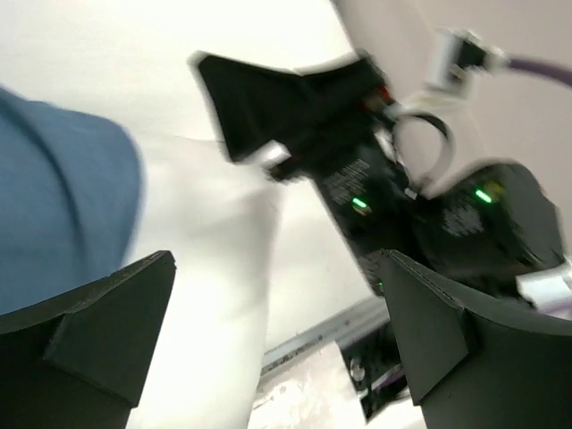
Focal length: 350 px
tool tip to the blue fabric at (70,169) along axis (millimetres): 77
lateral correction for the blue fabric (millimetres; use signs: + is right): -128
